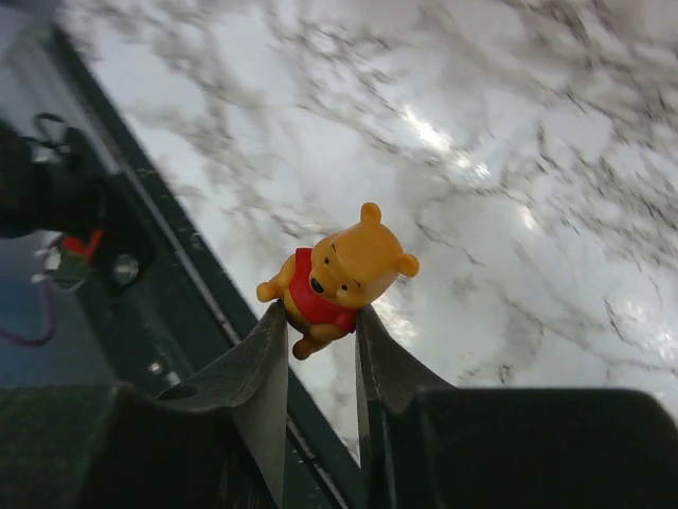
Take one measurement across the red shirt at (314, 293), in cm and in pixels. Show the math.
Physical size ~ 2.5 cm
Edge pixels: (295, 267), (343, 331)
Size in pixels = sqrt((343 - 295)**2 + (331 - 267)**2) = 80 px
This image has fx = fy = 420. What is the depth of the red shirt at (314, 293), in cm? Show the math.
Distance from the camera = focal length * physical size / size in pixels = 420 * 2.5 / 80 = 13.1 cm
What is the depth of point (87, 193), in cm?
40.2
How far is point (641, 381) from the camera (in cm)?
23.3
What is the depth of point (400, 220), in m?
0.300
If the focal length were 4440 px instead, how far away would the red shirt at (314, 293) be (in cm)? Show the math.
Distance from the camera = focal length * physical size / size in pixels = 4440 * 2.5 / 80 = 138.8 cm
